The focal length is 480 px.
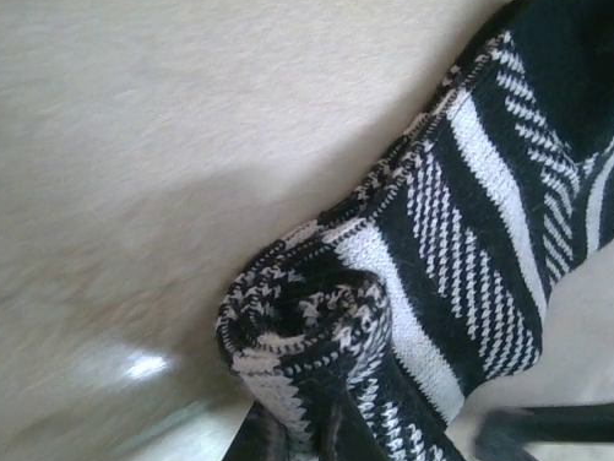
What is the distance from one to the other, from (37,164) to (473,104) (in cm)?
9.4

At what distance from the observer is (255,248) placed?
99mm

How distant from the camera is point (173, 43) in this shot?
82 millimetres

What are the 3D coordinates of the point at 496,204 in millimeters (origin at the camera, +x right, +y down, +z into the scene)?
(49, -7, 124)

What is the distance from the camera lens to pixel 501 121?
120mm

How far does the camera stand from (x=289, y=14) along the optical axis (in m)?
0.09

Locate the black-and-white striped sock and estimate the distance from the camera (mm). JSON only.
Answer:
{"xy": [457, 227], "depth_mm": 118}

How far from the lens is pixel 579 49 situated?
5.13 inches

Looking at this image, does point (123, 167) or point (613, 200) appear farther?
point (613, 200)

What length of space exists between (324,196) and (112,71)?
0.05 m

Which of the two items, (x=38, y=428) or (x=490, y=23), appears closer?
(x=38, y=428)

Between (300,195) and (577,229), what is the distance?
0.10 meters

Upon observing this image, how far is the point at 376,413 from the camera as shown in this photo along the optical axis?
94 millimetres

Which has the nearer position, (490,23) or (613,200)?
(490,23)

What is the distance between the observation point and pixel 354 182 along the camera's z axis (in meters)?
0.11

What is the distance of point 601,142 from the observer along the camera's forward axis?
0.14m

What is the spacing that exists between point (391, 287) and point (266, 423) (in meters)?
0.05

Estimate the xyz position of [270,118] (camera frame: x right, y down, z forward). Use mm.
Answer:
(-7, -22, 95)
